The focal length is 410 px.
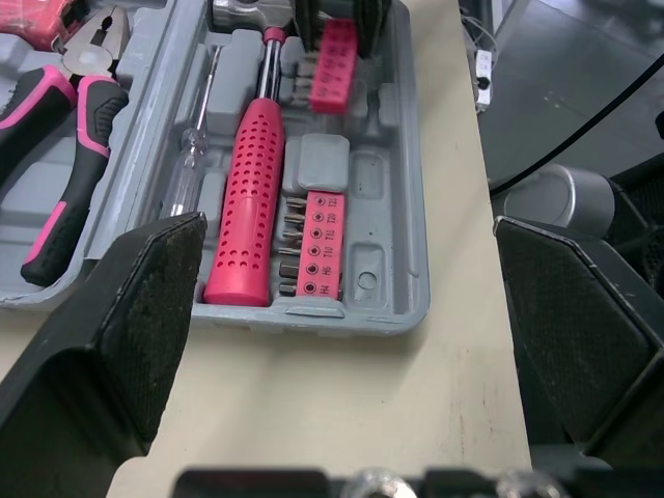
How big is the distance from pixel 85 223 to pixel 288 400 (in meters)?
0.100

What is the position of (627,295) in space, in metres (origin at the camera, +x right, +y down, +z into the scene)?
(0.044, 0.007, 0.061)

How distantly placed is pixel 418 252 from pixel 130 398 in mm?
120

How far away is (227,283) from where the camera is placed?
151 millimetres

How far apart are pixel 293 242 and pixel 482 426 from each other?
0.102 metres

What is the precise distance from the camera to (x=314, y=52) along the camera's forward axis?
200 mm

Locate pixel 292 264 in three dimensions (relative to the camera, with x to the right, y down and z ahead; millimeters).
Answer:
(-16, 6, 162)

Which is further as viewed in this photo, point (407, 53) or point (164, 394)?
point (407, 53)

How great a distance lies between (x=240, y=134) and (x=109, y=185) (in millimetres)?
60

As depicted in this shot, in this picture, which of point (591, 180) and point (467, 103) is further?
point (591, 180)

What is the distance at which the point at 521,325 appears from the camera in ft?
0.283

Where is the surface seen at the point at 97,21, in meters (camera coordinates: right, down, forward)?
(-0.119, -0.114, 0.202)

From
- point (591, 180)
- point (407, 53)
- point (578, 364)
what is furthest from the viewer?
point (591, 180)

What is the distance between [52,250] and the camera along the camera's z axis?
14.8cm

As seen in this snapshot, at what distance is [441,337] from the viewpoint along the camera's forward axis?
0.162 metres

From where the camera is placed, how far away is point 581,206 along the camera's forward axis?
369 millimetres

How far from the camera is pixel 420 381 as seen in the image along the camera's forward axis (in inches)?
6.06

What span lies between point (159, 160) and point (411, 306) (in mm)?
121

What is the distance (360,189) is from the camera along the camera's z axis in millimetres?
188

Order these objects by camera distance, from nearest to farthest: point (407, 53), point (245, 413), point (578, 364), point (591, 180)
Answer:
point (578, 364), point (245, 413), point (407, 53), point (591, 180)

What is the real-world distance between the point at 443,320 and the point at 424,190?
6.6cm

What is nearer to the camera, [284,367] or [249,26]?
[284,367]

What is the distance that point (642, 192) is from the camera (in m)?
0.345
